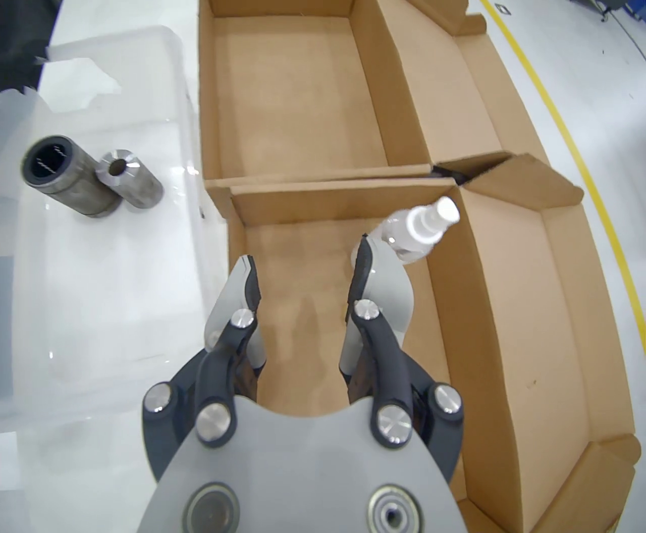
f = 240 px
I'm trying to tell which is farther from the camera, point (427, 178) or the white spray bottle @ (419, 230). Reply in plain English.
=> Point (427, 178).
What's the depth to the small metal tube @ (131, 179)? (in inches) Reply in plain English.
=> It's 8.5 in away.
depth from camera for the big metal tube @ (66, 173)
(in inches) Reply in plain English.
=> Looks like 7.5 in.
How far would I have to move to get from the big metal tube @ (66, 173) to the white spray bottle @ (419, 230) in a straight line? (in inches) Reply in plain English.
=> Roughly 11.1 in.
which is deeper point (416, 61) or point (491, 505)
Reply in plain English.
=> That would be point (416, 61).
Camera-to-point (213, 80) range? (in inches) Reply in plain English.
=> I'd estimate 11.2 in.
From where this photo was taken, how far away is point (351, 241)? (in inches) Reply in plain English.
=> Point (351, 241) sits about 10.8 in away.
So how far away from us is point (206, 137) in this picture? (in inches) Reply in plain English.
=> 8.8 in or so.
